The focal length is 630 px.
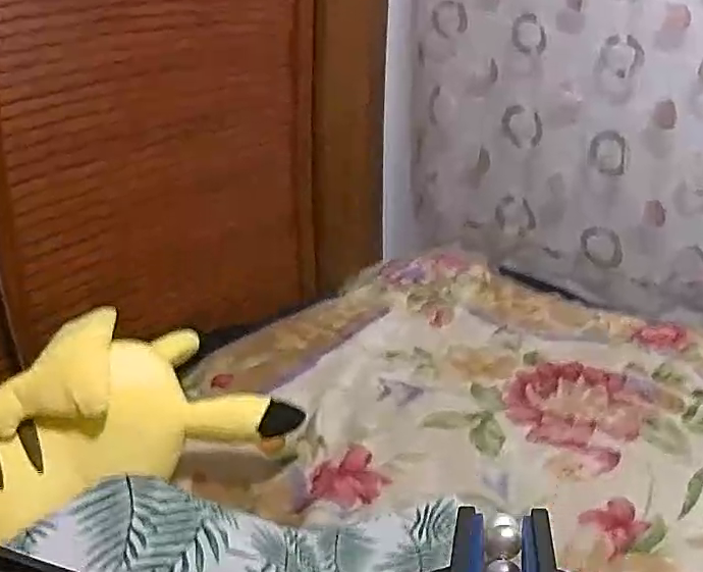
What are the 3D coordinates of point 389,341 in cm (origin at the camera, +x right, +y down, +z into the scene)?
(7.4, 10.7, 122.4)

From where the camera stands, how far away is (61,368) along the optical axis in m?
0.723

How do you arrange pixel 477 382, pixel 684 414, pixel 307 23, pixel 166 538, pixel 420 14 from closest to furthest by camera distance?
pixel 166 538
pixel 684 414
pixel 477 382
pixel 307 23
pixel 420 14

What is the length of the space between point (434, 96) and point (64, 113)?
156.6 centimetres

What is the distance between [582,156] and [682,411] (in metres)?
1.175

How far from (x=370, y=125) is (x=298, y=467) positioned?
1669 millimetres

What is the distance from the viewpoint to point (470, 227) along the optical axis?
2311 mm

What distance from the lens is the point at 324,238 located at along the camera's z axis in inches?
59.19

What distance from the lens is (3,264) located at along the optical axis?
89.9 cm

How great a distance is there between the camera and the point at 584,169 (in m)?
1.947

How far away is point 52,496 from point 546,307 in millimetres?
1077

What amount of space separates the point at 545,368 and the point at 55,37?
41.74 inches

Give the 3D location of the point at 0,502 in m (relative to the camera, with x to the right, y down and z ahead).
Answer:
(-0.434, 0.229, 0.634)

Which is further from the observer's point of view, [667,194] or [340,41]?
[667,194]

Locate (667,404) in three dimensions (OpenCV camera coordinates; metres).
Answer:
(0.556, 0.204, 0.996)

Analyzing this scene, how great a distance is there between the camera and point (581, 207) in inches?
78.32

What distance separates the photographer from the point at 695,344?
3.779 feet

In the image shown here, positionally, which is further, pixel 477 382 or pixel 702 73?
pixel 702 73

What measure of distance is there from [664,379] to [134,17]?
1172mm

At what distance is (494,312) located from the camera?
4.422 ft

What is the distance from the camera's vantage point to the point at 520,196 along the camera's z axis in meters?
2.132

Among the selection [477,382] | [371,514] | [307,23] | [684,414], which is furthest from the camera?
[307,23]
